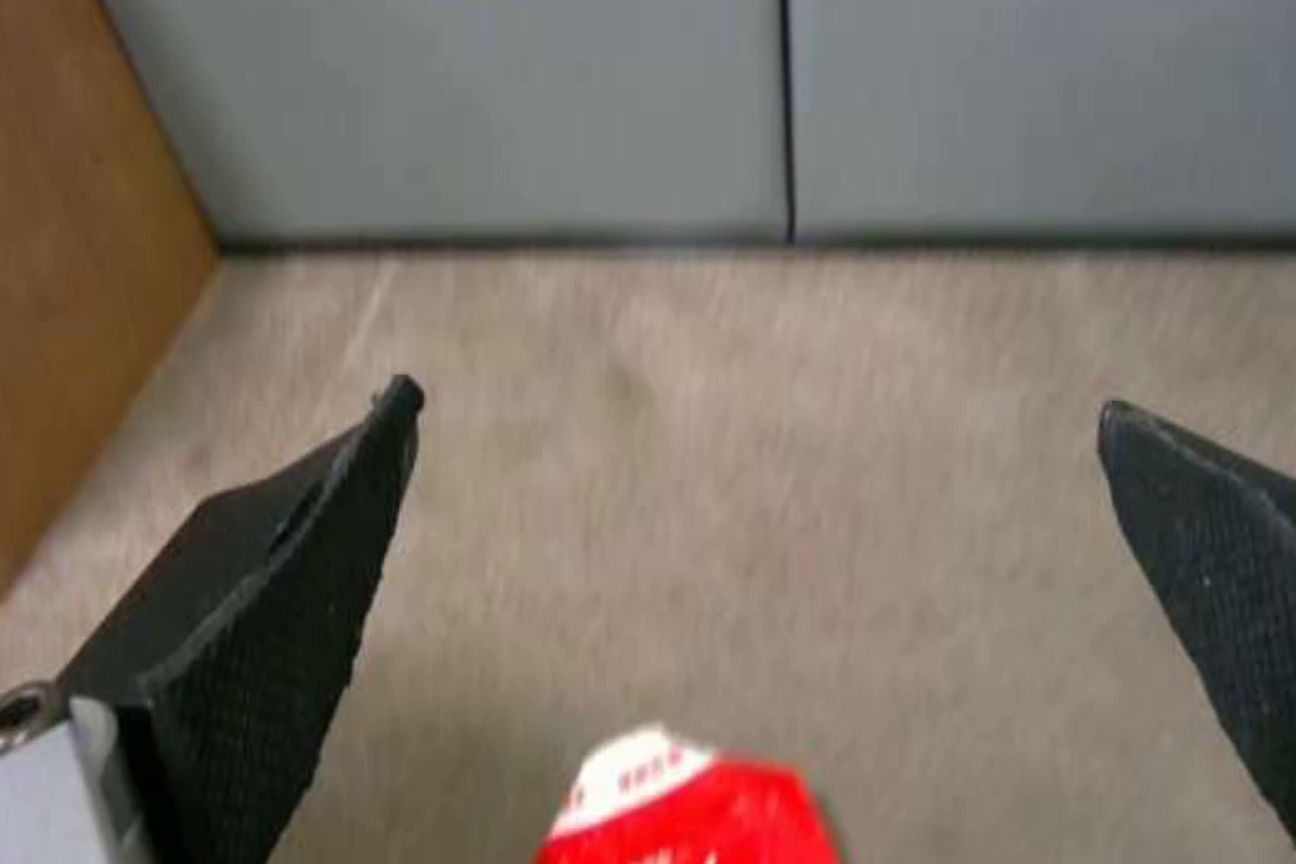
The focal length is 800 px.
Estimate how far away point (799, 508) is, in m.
0.517
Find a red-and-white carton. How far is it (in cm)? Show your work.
Position in the image: (685, 851)
Endpoints: (544, 838), (833, 838)
Apparent span = 833 - 544 = 289 px
Actual span ≈ 13.5 cm
Depth = focal length × actual span / apparent span = 800 × 13.5 / 289 = 37.4 cm
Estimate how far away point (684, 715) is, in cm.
44.4
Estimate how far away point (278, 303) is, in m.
0.723
